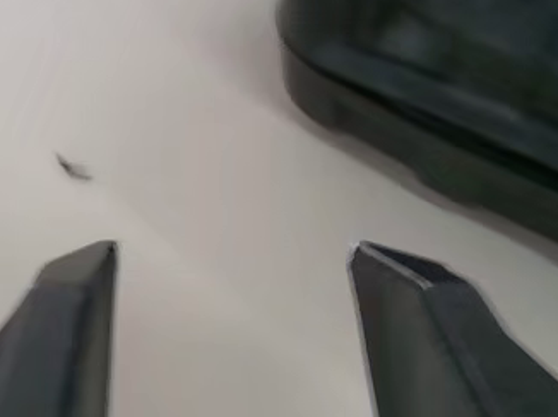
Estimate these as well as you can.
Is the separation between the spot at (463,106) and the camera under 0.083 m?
Nope
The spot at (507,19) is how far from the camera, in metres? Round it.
~0.16 m
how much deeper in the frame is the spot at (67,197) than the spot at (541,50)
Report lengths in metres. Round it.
~0.03 m
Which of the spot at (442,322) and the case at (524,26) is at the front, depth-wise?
The spot at (442,322)
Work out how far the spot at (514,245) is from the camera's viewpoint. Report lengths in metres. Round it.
~0.18 m
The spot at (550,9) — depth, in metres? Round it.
~0.16 m
